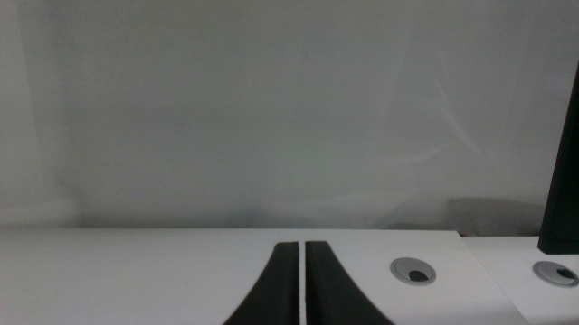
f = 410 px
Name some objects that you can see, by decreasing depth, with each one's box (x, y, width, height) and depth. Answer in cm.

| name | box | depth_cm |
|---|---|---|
| gray cable grommet | [533, 261, 46, 27] | 55.3 |
| gray cable grommet | [390, 257, 46, 28] | 53.0 |

